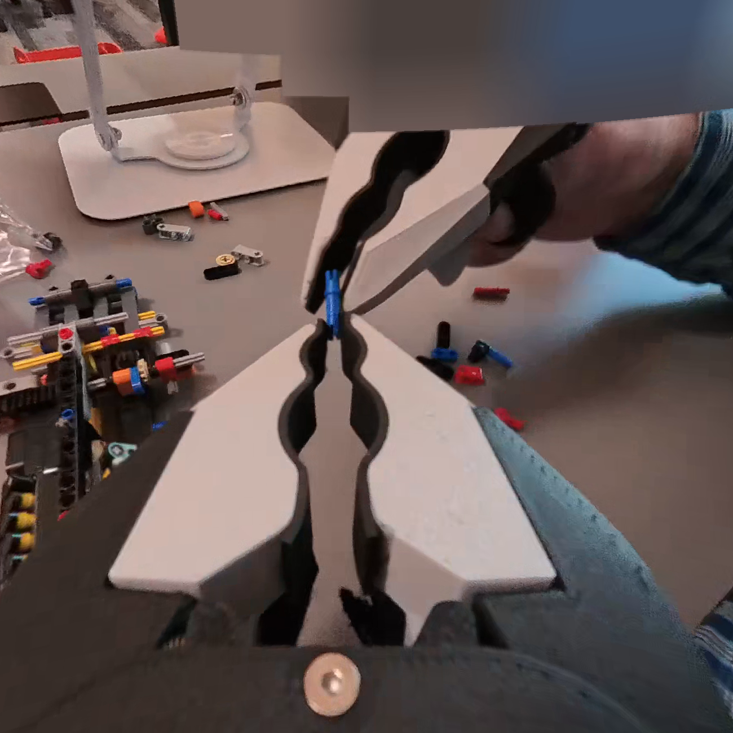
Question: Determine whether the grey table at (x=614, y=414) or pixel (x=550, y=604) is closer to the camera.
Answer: Closer: pixel (x=550, y=604)

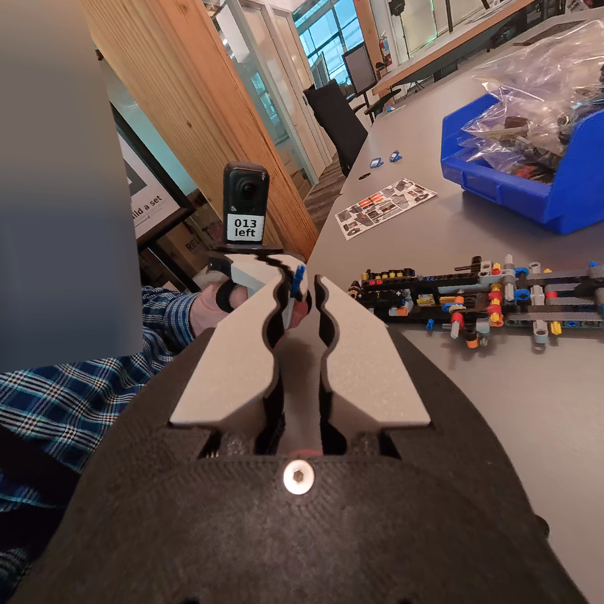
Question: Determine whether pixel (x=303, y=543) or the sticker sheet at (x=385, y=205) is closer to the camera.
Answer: Closer: pixel (x=303, y=543)

